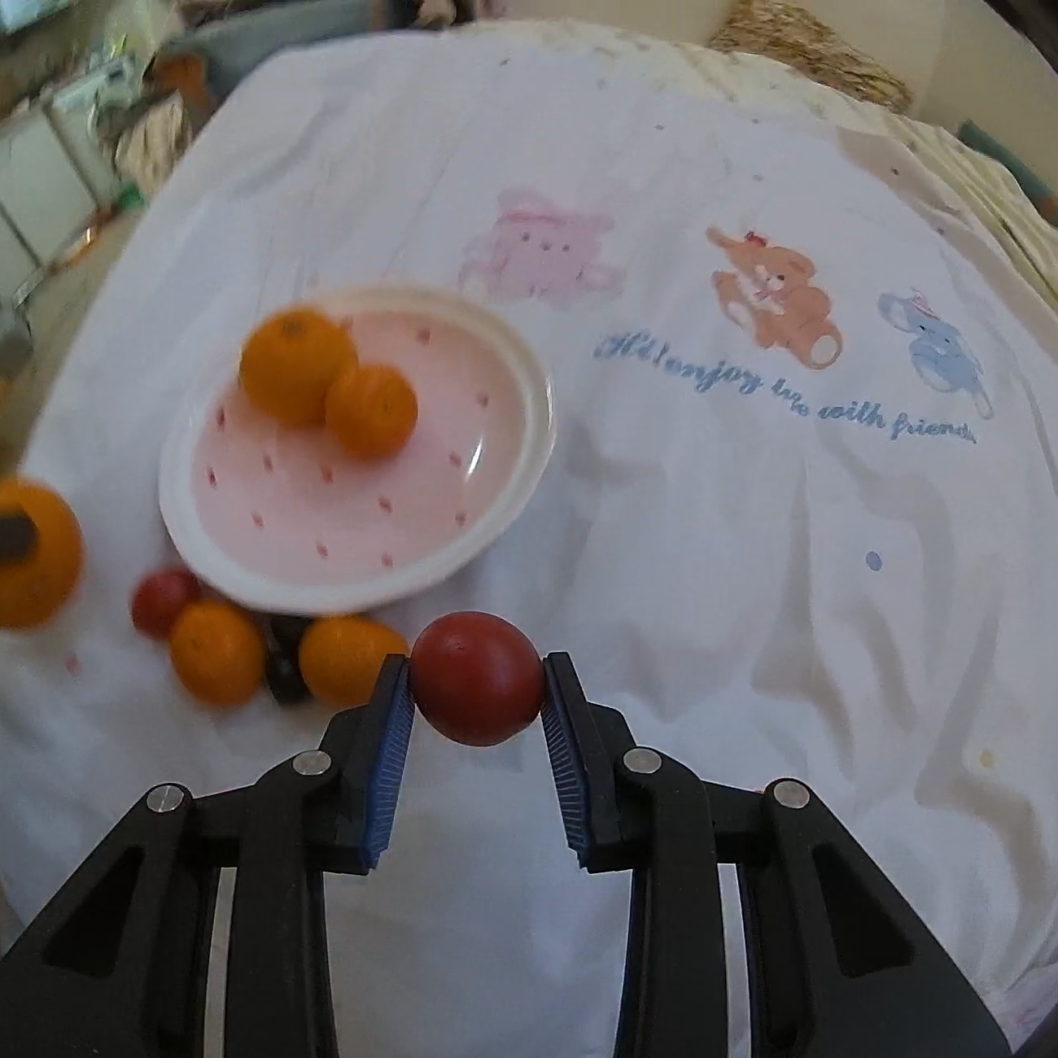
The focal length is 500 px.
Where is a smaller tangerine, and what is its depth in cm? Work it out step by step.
Pixel: (373, 409)
Endpoints: (325, 411), (417, 411)
Apparent span = 417 - 325 = 92 px
Actual span ~ 4.3 cm
Distance = focal length * actual span / apparent span = 500 * 4.3 / 92 = 23.4 cm
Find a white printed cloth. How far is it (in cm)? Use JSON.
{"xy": [833, 523], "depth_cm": 20.3}
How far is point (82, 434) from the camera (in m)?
0.23
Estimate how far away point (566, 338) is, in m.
0.26
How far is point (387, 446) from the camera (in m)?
0.23
